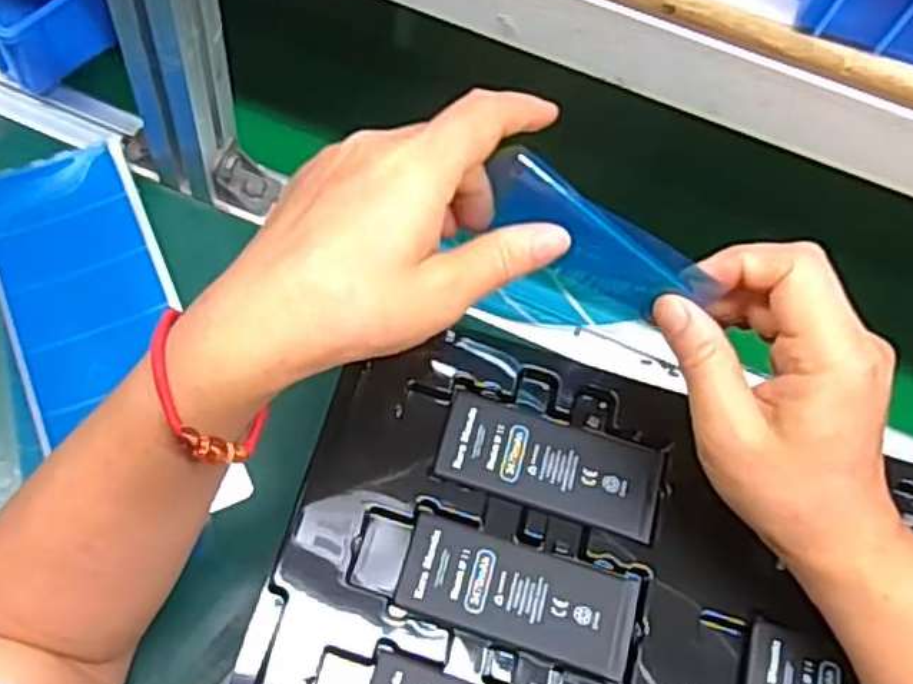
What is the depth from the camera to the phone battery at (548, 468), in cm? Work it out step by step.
Edges: (442, 436), (657, 501)
True span across the line of sight ~ 10.4 cm
Apparent span = sqrt((657 - 442)**2 + (501 - 436)**2) = 225 px
Focal length ~ 850 px
Depth = focal length * true span / apparent span = 850 * 10.4 / 225 = 39.3 cm
